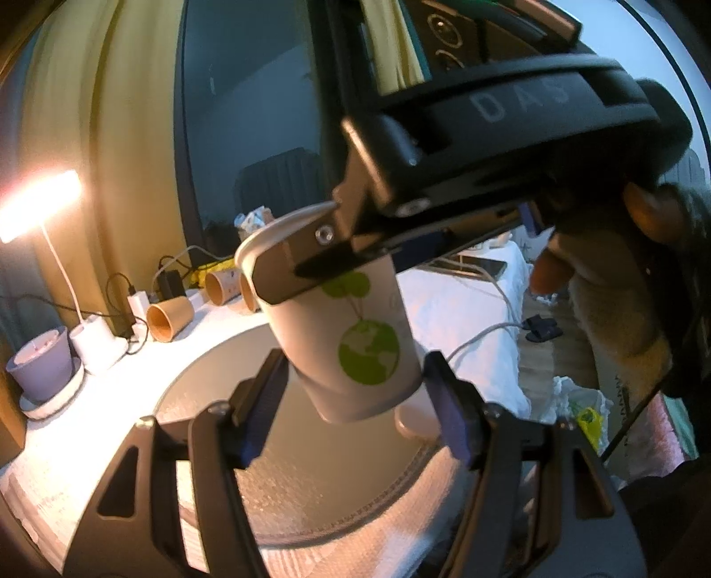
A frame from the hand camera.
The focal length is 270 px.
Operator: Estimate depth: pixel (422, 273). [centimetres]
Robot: 52 cm
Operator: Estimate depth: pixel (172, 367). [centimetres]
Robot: 33 cm
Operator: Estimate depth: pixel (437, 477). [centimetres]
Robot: 16 cm
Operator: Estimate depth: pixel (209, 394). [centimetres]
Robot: 26 cm
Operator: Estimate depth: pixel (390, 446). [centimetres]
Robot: 19 cm
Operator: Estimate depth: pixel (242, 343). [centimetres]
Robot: 36 cm
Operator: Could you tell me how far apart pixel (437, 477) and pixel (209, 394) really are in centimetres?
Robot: 25 cm
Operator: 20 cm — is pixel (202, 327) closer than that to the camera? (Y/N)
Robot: N
